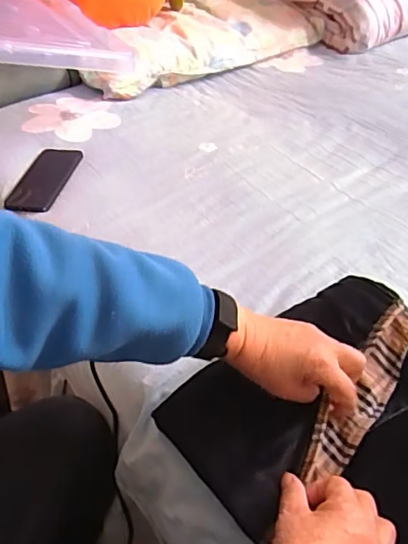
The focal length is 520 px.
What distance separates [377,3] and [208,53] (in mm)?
476

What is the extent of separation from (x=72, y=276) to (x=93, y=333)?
48 mm

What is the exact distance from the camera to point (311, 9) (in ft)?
4.459

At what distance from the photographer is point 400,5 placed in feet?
4.324

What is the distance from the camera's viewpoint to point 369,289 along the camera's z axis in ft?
1.872

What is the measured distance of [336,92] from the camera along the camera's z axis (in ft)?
3.714

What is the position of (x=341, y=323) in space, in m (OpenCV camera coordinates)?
(0.143, 0.053, 0.543)

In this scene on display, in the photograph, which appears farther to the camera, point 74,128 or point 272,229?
point 74,128

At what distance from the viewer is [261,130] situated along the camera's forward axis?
1.012 metres

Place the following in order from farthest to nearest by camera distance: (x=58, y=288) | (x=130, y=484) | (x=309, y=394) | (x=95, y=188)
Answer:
1. (x=95, y=188)
2. (x=130, y=484)
3. (x=309, y=394)
4. (x=58, y=288)

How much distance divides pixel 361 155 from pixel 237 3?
0.679m

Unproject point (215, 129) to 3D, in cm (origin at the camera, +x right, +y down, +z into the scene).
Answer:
(2.3, -28.4, 100.7)

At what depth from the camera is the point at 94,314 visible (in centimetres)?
38.4

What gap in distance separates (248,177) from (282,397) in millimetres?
478

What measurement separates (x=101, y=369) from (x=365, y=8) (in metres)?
1.156

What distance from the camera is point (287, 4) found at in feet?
4.596

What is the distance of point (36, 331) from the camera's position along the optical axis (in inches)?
14.60

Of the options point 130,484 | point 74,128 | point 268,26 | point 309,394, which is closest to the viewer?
point 309,394

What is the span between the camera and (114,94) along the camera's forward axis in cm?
108.9

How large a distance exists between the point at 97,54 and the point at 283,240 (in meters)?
0.477

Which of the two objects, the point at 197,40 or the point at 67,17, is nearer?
the point at 67,17

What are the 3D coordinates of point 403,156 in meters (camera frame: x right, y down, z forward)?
(0.370, -0.215, 0.946)

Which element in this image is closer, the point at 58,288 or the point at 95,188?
the point at 58,288
